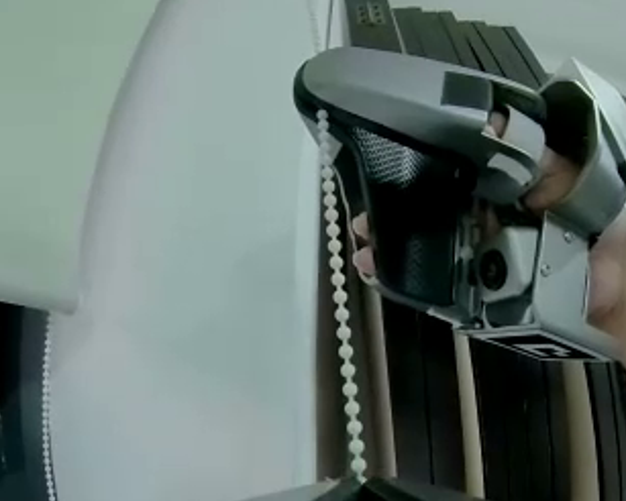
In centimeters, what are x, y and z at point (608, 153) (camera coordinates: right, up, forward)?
(11.9, 4.9, 9.7)

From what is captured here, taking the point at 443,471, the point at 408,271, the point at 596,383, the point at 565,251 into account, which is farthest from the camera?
the point at 596,383

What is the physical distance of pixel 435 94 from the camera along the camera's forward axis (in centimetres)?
11.7

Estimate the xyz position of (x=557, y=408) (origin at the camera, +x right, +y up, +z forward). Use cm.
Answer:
(31.1, -18.5, 28.0)

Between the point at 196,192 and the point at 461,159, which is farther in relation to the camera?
the point at 196,192

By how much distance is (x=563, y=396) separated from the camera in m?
0.285

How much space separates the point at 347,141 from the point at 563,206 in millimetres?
99

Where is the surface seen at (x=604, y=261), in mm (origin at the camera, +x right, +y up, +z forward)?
(143, 3, 116)

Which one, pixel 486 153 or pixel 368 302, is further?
pixel 368 302

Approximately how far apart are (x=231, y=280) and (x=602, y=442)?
0.510m

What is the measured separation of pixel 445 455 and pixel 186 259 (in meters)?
0.288

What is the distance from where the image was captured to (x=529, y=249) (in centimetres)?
11.3

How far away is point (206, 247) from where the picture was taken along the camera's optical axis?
28.6 centimetres

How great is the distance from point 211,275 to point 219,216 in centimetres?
5.7

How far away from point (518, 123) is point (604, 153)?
38 mm

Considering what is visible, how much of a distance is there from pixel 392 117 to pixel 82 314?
0.313m

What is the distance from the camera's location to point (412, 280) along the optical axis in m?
0.153

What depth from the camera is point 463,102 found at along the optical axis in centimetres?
11.4

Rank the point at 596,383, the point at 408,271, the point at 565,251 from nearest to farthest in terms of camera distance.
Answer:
the point at 565,251, the point at 408,271, the point at 596,383

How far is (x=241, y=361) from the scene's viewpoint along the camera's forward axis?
25.5 cm

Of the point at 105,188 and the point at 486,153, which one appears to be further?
the point at 105,188

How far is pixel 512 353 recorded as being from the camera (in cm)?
31.4

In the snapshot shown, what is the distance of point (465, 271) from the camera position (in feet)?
0.500
